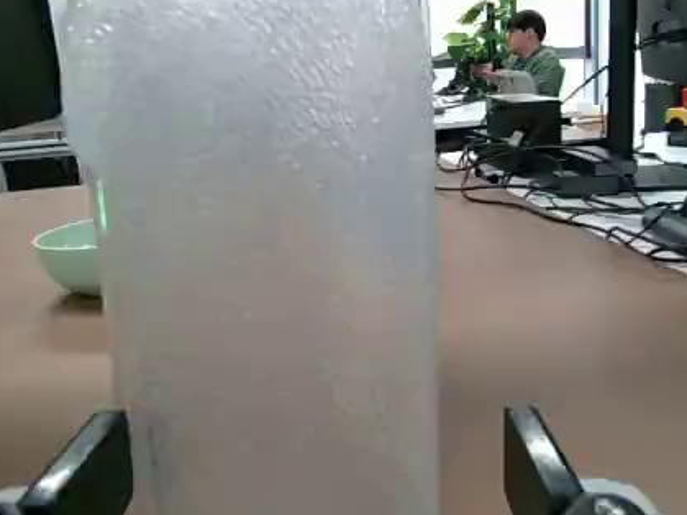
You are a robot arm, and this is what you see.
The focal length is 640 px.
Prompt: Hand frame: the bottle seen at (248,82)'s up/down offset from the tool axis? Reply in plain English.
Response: Approximately 3.1 in up.

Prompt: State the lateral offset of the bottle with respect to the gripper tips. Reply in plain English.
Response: Roughly 0.5 in to the left.

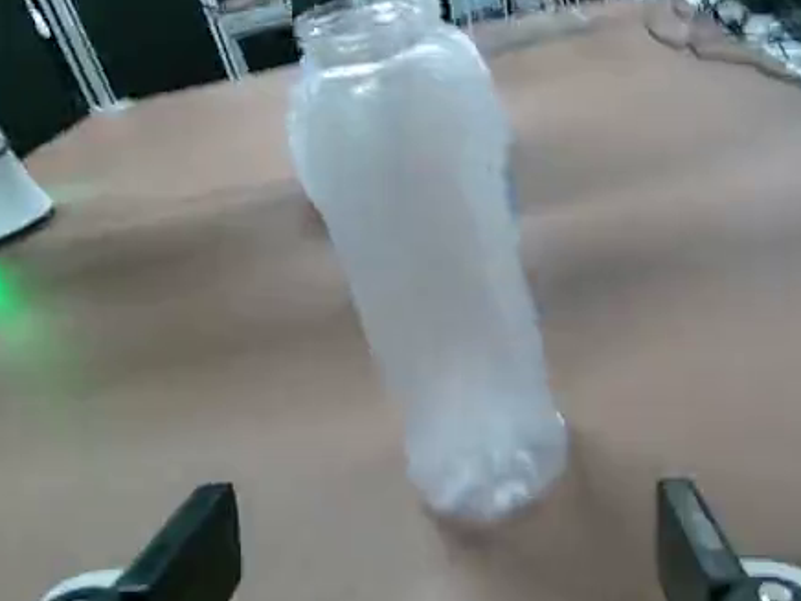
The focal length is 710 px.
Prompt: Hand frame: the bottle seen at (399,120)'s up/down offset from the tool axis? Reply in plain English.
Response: Approximately 3.3 in up.

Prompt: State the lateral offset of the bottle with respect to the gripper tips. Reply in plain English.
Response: Roughly 1.0 in to the left.

